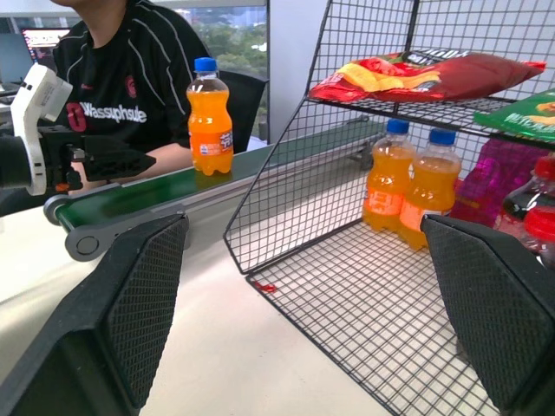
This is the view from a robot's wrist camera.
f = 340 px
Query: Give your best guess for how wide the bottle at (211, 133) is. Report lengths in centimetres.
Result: 5.6 cm wide.
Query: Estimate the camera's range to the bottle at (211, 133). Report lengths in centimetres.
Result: It's 47.7 cm away.
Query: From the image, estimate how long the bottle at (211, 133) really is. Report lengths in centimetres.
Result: 15.8 cm end to end.
